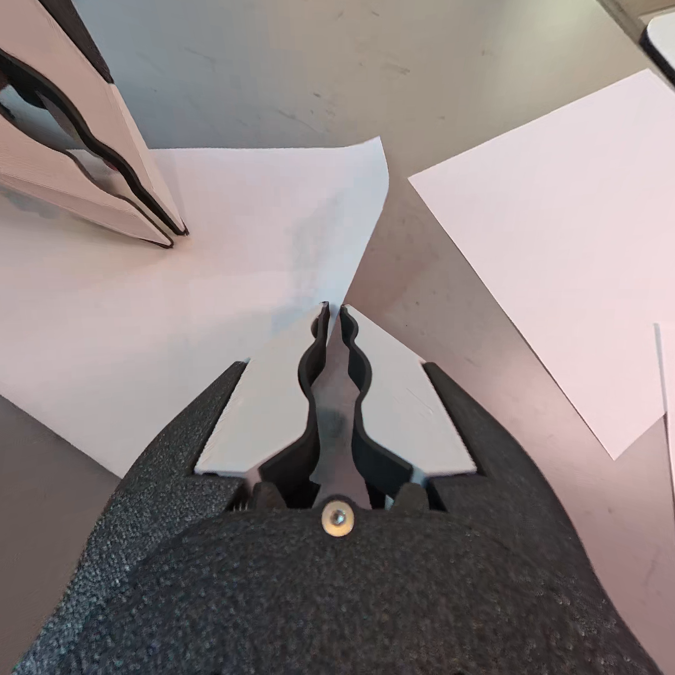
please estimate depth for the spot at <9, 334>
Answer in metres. 0.142 metres.
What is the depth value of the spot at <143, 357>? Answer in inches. 5.8 inches.
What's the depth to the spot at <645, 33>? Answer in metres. 0.273 metres.
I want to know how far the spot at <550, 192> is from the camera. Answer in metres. 0.211 metres.
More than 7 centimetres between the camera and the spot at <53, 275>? Yes.
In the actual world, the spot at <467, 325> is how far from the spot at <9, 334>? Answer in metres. 0.248 metres.
